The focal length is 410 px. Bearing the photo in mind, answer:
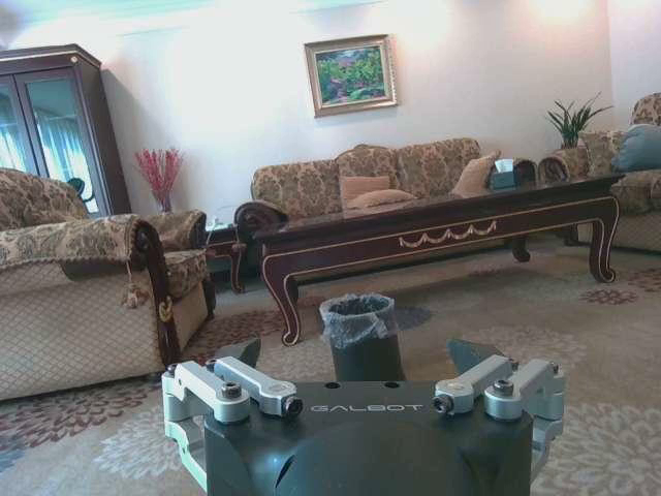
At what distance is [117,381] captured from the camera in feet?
5.54

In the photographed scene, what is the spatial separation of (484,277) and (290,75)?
101.55 inches

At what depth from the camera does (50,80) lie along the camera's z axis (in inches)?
126.33

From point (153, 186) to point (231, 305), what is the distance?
5.007 ft

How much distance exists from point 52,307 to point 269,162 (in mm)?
2584

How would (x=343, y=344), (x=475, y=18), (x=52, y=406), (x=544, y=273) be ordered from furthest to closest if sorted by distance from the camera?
(x=475, y=18) > (x=544, y=273) > (x=52, y=406) > (x=343, y=344)

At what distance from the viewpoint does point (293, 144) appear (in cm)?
383.7

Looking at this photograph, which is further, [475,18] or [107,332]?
[475,18]

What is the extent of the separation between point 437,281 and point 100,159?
9.285 feet

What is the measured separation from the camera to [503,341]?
1493mm

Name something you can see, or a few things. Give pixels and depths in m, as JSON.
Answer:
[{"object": "bin", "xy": [359, 330], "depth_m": 1.201}, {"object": "table", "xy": [433, 223], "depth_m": 1.821}]

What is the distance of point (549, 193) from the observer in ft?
6.09

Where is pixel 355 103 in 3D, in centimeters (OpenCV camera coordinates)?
(22.3, -142.0, 384.5)

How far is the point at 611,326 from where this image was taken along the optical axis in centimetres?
145.7

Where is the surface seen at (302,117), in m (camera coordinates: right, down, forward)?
(-0.283, -1.281, 3.815)

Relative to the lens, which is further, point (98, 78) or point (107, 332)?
point (98, 78)

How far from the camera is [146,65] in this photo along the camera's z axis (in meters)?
3.63

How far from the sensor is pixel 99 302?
1538mm
